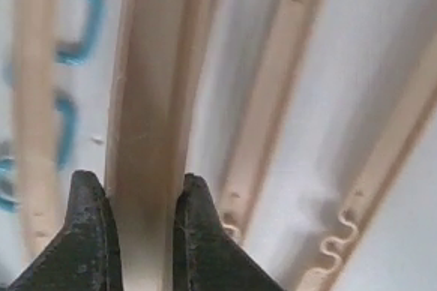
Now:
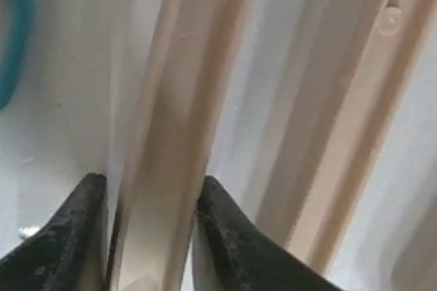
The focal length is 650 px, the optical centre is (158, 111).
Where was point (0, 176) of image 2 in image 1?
[83, 100]
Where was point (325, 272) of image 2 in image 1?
[276, 171]
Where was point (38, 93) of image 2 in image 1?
[104, 52]
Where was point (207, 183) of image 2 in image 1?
on the gripper
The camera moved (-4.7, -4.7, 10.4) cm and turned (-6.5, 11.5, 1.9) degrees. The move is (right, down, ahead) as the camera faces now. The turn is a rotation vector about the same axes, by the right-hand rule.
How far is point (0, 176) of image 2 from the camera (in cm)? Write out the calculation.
Match in image 1: (83, 100)
Lens distortion: small
Corrected for the turn = (83, 100) rotated by (6.5, -11.5, -1.9) degrees = (-57, 28)
Disparity in y = 28 - 176 = -148 px
Pixels from centre = 28 - 111 = -83 px
Depth = (focal length · move down - pixels from centre · move ahead) / disparity = (650 · (-4.7) - (-83) · 10.4) / (-148) = (-3055 - (-863.2)) / (-148) = -2191.8 / (-148) = 14.8 cm
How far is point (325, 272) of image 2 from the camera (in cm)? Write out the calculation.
Match in image 1: (276, 171)
Lens distortion: small
Corrected for the turn = (276, 171) rotated by (6.5, -11.5, -1.9) degrees = (145, 95)
Disparity in x = 145 - 325 = -180 px
Pixels from centre = 145 - 158 = -13 px
Depth = (focal length · move right - pixels from centre · move ahead) / disparity = (650 · (-4.7) - (-13) · 10.4) / (-180) = (-3055 - (-135.2)) / (-180) = -2919.8 / (-180) = 16.2 cm
